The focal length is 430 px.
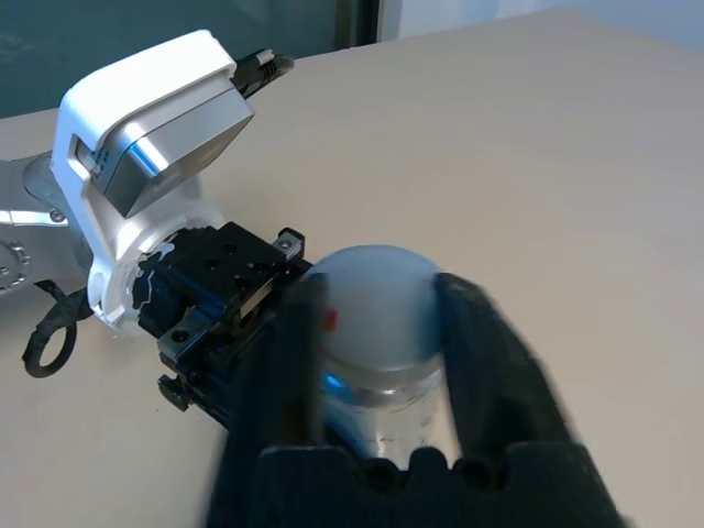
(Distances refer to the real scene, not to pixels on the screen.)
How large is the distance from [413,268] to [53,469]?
0.780 feet

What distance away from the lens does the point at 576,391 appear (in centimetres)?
28.3

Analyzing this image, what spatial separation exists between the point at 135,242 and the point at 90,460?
0.506 ft

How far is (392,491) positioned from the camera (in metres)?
0.061

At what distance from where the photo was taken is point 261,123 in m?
0.526

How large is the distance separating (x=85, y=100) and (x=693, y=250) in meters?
0.467

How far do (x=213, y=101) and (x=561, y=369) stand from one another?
10.89 inches

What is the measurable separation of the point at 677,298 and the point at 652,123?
317mm

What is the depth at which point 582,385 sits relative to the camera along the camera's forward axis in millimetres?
287

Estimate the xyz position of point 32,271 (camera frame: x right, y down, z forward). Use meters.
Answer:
(-0.153, 0.004, 0.210)

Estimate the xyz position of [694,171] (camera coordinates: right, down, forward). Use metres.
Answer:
(0.384, -0.102, 0.473)

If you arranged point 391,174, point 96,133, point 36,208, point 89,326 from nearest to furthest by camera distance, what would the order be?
point 96,133
point 36,208
point 89,326
point 391,174

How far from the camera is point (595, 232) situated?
15.67 inches

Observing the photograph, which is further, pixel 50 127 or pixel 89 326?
pixel 50 127

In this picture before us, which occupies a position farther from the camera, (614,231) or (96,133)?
(614,231)

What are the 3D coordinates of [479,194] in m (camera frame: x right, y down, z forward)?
(0.134, -0.070, 0.435)

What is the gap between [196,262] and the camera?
16.2 cm

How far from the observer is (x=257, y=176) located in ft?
1.461

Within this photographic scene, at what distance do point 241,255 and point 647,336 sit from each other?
306 millimetres

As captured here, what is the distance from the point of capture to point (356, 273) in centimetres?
13.6

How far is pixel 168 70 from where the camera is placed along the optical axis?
0.124 meters

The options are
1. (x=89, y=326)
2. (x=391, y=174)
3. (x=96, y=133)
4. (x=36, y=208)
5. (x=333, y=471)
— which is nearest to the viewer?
(x=333, y=471)

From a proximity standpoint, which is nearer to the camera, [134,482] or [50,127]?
[134,482]
